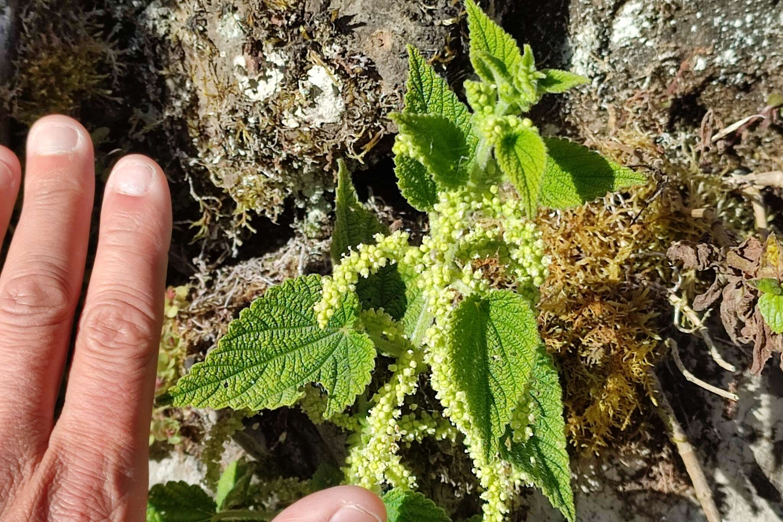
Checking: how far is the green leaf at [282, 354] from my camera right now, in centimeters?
17.2 centimeters from the camera.
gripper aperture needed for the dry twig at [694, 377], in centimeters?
About 0.2 centimeters.
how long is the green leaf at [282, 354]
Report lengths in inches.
It's about 1.9 inches long.
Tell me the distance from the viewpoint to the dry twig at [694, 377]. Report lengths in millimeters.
Depth: 203 millimeters.
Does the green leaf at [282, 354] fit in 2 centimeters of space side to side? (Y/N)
N
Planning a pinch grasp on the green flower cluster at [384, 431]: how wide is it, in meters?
Roughly 0.011 meters.
